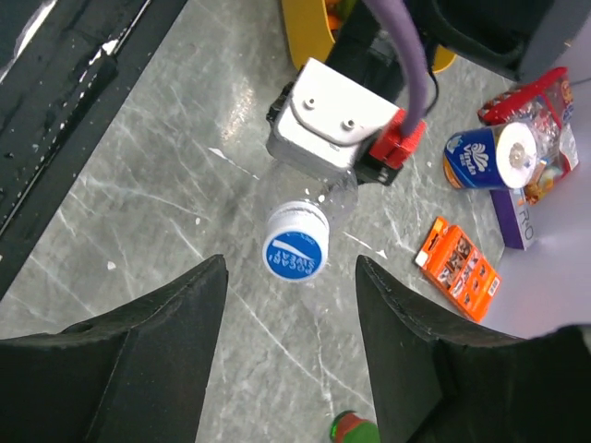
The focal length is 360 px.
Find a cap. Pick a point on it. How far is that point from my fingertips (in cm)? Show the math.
Where the fingertips would meet: at (289, 264), depth: about 14.9 cm
Cap: at (295, 245), depth: about 16.0 cm
Forward = object depth - fingertip depth = 16.0 - 14.9 = 1.1 cm
Right of the fingertips: about 0.2 cm
Down from the fingertips: about -0.7 cm
Distance = sqrt(forward^2 + right^2 + down^2) = sqrt(1.1^2 + 0.2^2 + (-0.7)^2) = 1.3 cm
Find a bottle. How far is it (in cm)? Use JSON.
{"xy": [338, 197], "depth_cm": 19.4}
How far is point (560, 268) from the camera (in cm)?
65.5
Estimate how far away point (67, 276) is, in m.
0.382
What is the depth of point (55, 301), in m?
0.378
